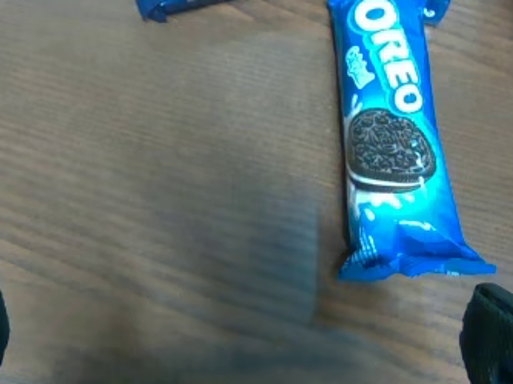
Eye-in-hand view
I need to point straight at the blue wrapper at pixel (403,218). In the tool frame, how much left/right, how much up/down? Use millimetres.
right 66, down 42

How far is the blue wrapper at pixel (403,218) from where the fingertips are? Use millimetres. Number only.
117

